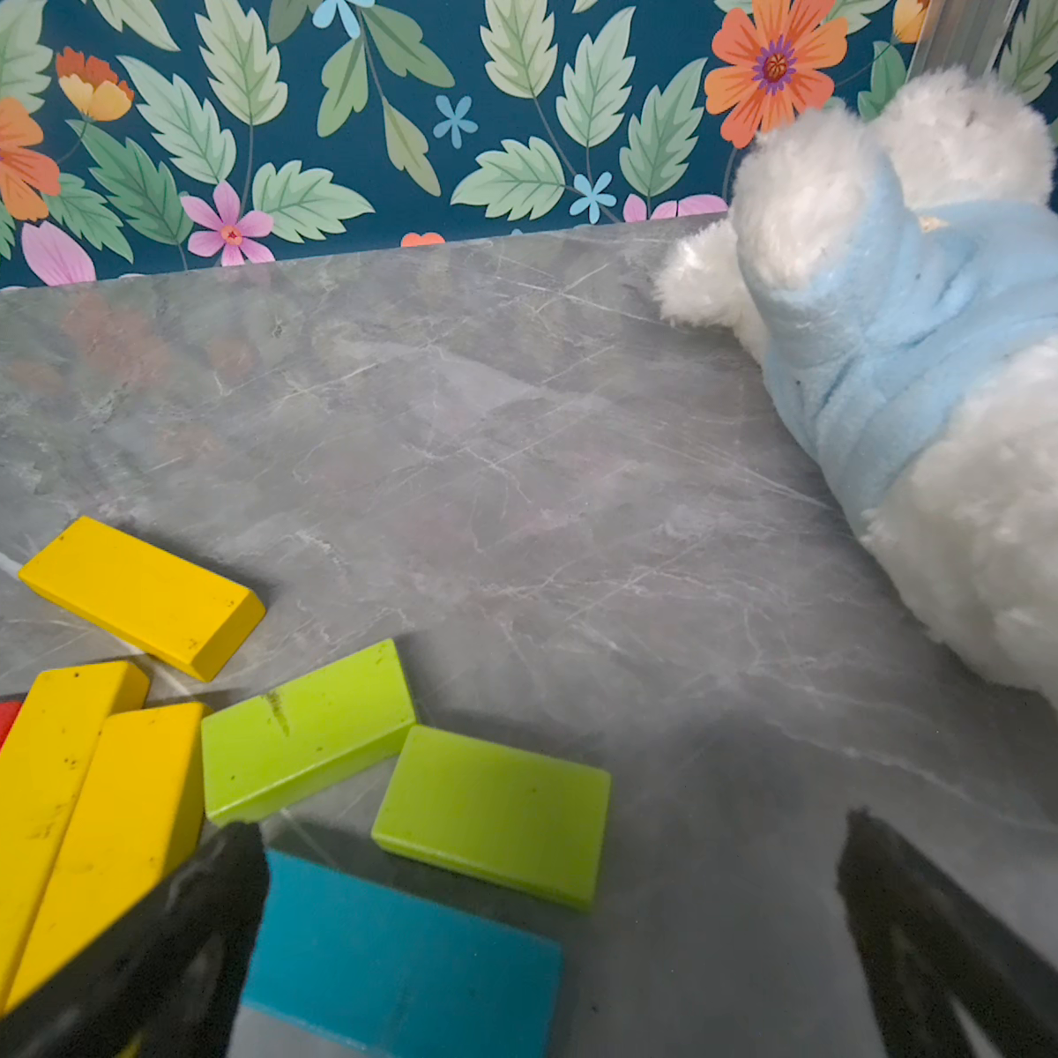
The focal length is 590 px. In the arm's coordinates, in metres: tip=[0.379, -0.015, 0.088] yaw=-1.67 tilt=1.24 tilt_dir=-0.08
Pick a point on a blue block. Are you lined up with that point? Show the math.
Blue block: at (395, 962)
Going straight down, the gripper lands at: (547, 951)
Gap right in the image ≈ -0.037 m
Gap up in the image ≈ -0.002 m
Image right, in the arm's axes = (cos(yaw), sin(yaw)) = (cos(-1.67), sin(-1.67)) = (-0.099, -0.995)
Image up, in the arm's axes = (-sin(yaw), cos(yaw)) = (0.995, -0.099)
Move = gap right * image right + gap up * image up = -0.037 * (-0.099, -0.995) + (-0.002) * (0.995, -0.099) = (0.002, 0.037) m
Target = tip + move = (0.379, -0.015) + (0.002, 0.037) = (0.381, 0.022) m
Distance to move = sqrt(0.002^2 + 0.037^2) = 0.037 m
Lined up (within 0.02 m)? 0.037 >= 0.02, so no
